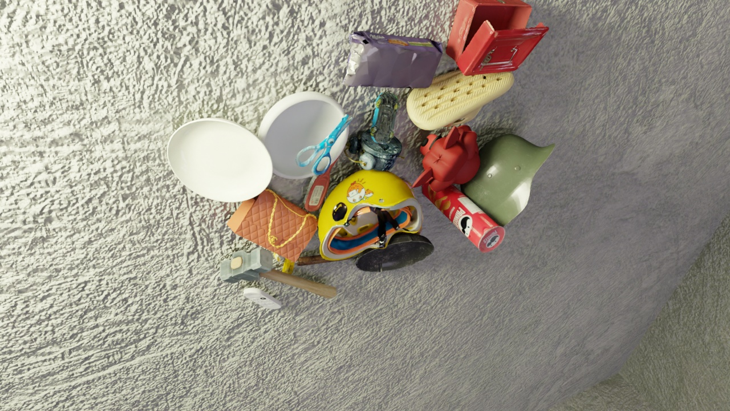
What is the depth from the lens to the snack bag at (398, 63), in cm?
98.9
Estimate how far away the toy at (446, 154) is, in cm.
115.5
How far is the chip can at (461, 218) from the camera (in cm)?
122.4
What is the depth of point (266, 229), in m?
1.059
